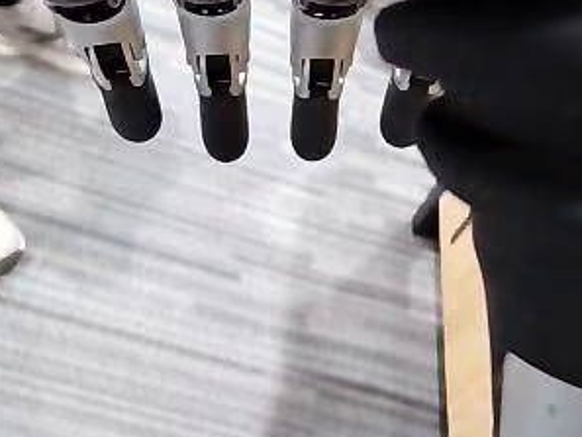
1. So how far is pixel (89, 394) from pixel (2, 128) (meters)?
0.390 m.
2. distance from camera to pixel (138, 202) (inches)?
31.1 in.
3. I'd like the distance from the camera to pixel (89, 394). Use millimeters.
608 mm.
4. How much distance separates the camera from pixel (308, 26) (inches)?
6.2 in.
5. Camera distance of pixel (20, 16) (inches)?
33.7 in.
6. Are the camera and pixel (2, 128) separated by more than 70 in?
No.
